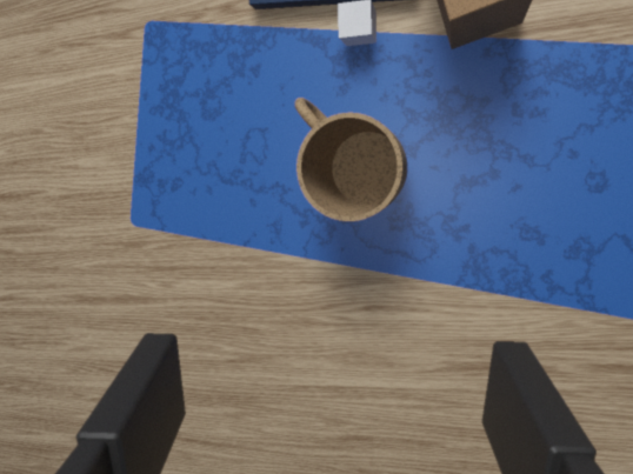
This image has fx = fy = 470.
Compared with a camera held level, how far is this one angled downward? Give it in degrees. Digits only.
72
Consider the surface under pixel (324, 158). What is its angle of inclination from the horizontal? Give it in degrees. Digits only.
86
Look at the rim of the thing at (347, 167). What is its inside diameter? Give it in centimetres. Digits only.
8
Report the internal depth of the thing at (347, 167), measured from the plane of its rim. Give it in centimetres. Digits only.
8
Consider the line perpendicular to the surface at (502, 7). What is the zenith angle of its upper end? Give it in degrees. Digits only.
90
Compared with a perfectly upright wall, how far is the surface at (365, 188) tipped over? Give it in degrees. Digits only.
90
